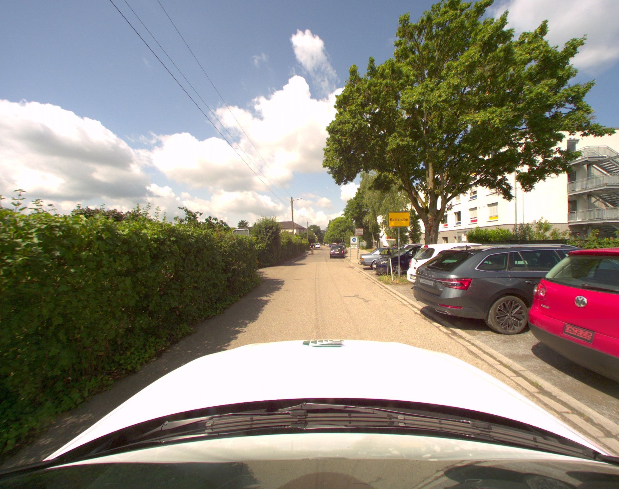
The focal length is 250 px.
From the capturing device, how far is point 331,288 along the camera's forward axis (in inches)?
351

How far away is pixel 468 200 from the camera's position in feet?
98.3

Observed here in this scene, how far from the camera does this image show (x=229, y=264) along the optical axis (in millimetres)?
7167

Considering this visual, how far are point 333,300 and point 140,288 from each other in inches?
182

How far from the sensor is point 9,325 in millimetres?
2202

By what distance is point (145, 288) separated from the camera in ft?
12.6

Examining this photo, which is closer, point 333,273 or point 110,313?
point 110,313

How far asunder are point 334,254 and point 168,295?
80.4 feet

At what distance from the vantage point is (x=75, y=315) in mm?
2719

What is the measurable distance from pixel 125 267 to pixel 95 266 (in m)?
0.48

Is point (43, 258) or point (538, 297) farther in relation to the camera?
point (538, 297)

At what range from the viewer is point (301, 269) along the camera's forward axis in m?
16.4

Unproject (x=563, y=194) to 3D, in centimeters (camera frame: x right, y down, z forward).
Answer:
(2440, -475, 2324)

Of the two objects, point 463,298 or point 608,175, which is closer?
point 463,298

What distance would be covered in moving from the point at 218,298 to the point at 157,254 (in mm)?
2673

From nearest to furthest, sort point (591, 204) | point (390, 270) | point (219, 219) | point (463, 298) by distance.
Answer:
point (463, 298), point (390, 270), point (219, 219), point (591, 204)

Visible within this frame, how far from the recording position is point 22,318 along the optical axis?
7.54 ft

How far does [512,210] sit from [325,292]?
24.8 meters

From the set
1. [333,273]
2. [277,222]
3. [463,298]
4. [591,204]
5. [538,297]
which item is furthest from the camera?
[591,204]

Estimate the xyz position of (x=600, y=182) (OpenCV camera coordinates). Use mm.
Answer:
(27916, -5912, 23039)

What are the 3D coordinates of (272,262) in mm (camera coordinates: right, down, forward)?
(-2643, 1300, 18591)

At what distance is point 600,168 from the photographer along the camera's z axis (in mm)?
23051

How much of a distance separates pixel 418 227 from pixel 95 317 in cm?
2594
